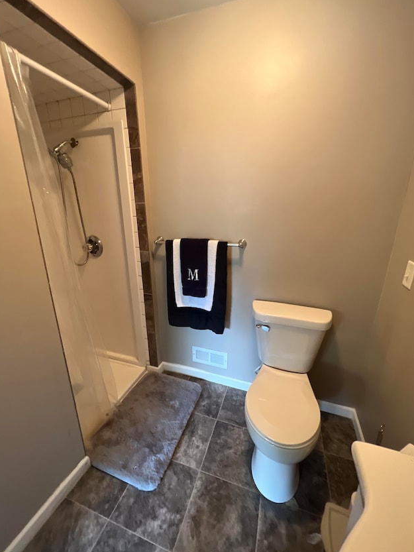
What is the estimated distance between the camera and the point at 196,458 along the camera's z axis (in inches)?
53.2

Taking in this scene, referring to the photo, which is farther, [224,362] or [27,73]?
[224,362]

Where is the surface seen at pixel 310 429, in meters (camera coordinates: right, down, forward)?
(0.45, 0.67, 1.06)

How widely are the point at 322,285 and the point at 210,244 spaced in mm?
710

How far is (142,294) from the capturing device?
1.82 m

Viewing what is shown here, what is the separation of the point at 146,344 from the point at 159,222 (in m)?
0.99

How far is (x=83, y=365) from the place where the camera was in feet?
4.28

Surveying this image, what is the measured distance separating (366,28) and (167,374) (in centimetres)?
236

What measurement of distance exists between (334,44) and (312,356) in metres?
1.55

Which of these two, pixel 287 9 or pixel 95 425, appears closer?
pixel 287 9

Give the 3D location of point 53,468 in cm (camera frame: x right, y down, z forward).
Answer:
(-72, 90, 112)

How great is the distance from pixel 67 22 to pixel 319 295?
1.76m

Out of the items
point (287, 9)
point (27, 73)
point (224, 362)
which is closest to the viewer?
point (27, 73)

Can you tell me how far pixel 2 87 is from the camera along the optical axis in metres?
0.79

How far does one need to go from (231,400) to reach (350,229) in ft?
4.50

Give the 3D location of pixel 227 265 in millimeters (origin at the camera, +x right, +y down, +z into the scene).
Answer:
(134, -69, 1569)

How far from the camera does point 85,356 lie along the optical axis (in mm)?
1306

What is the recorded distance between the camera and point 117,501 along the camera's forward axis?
1.16 m

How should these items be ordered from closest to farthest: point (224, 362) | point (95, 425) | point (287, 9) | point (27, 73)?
1. point (27, 73)
2. point (287, 9)
3. point (95, 425)
4. point (224, 362)

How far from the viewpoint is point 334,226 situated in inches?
52.0

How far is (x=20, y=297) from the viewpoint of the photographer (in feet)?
2.94

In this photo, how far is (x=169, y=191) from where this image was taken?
1558 mm
